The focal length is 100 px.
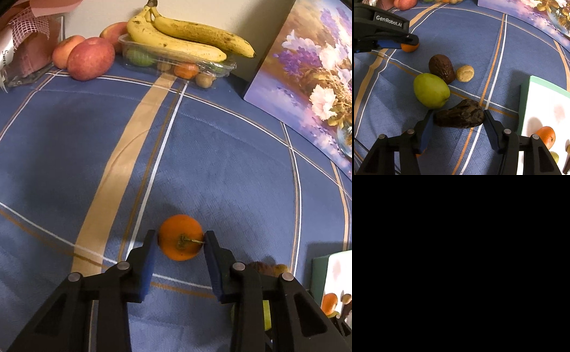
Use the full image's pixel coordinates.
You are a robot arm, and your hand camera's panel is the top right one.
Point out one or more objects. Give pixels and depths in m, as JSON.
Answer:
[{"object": "tan round fruit", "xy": [465, 73], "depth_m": 0.133}, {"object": "dark wrinkled avocado", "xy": [459, 116], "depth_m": 0.093}, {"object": "green pear-like fruit", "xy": [431, 90], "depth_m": 0.109}]

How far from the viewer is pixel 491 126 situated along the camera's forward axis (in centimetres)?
8.4

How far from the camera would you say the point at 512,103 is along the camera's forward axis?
5.35 inches

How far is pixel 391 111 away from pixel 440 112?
0.088 meters

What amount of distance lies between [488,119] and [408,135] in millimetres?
74

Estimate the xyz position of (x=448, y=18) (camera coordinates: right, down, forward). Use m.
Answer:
(-0.031, -0.169, 0.207)

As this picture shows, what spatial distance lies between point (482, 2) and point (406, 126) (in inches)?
14.77

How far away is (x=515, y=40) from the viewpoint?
0.183 metres

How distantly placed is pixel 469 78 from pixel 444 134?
0.081 m

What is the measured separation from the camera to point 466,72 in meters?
0.133

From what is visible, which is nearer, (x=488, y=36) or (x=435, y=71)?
(x=435, y=71)

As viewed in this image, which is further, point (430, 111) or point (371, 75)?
point (371, 75)

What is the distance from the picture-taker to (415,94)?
0.377 ft

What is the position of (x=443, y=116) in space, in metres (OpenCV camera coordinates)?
(-0.018, 0.030, 0.100)

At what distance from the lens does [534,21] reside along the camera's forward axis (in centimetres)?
21.3

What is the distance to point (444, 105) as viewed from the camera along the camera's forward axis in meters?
0.133

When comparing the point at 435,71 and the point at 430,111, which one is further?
the point at 435,71

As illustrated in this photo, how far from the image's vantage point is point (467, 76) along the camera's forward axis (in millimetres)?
135
